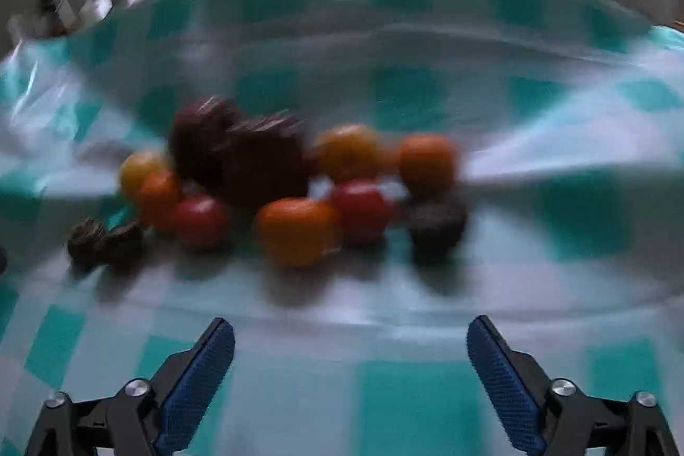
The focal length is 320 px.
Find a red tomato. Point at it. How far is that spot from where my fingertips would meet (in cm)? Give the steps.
Where the fingertips would meet: pixel (356, 323), depth ≈ 12.9 cm
Red tomato: pixel (364, 210), depth ≈ 16.5 cm
Forward = object depth − fingertip depth = 16.5 − 12.9 = 3.6 cm
Right of the fingertips ≈ 0.4 cm
Down from the fingertips ≈ -4.9 cm
Total distance = √(forward² + right² + down²) = √(3.6² + 0.4² + (-4.9)²) = 6.1 cm
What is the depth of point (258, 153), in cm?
16.8
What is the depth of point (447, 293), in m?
0.157
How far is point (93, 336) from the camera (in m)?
0.140
